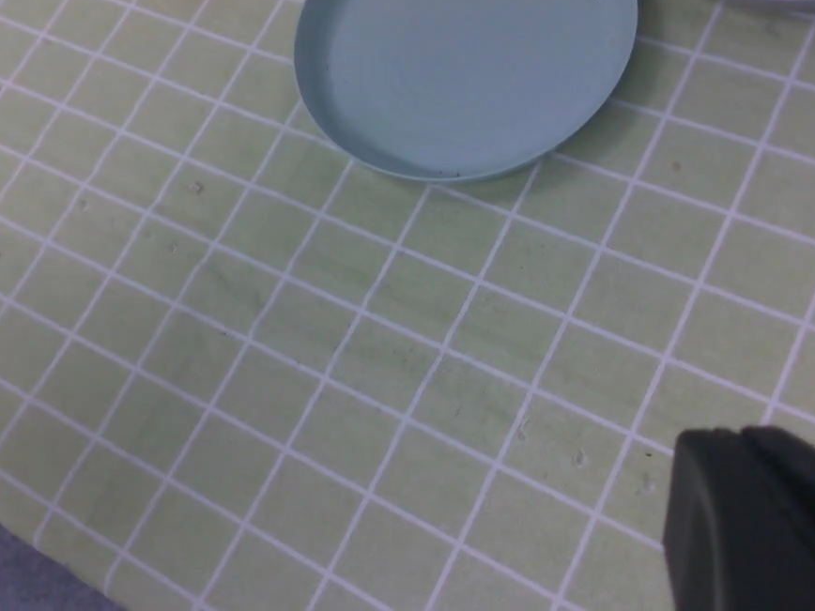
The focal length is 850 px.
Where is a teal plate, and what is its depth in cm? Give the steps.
Position in the image: (464, 32)
Edges: (294, 58), (628, 58)
Size in the image = 628 − 294 = 334 px
Real size ≈ 18.5 cm
Depth = focal length × real size / size in the image = 850 × 18.5 / 334 = 47.1 cm
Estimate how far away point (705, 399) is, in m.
0.386
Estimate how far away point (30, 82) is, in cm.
56.0
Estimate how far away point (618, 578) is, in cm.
36.9
